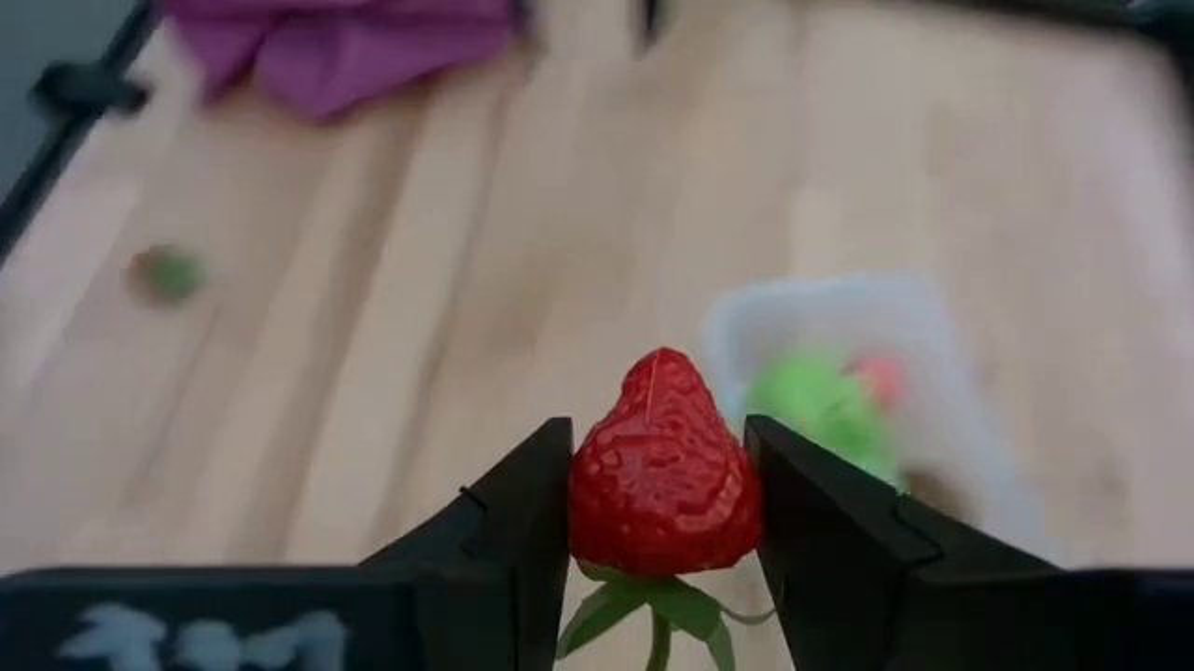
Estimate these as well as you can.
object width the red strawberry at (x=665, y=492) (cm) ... 3
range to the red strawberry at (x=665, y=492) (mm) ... 84
